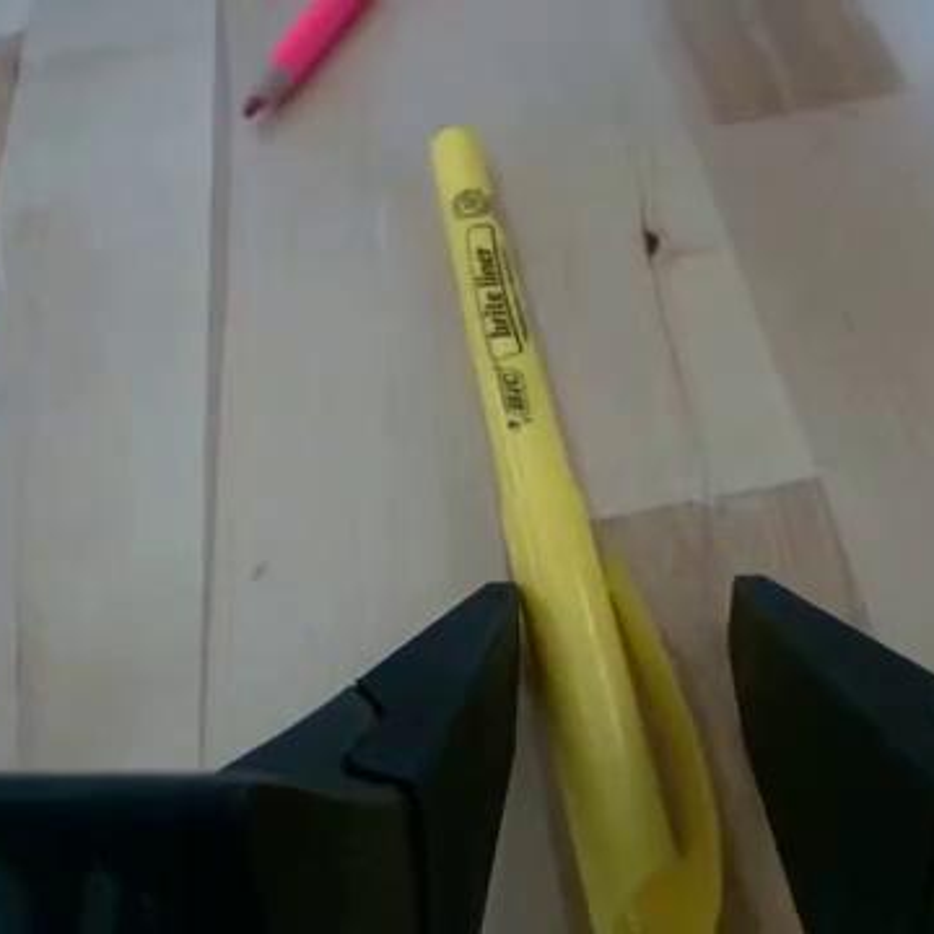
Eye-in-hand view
the depth at the yellow highlighter @ column 647, row 870, in centimetres? About 9.5 centimeters.
sideways + vertical offset from gripper axis to the yellow highlighter @ column 647, row 870
I need it in centimetres. 0.1 centimeters right; 1.9 centimeters down.
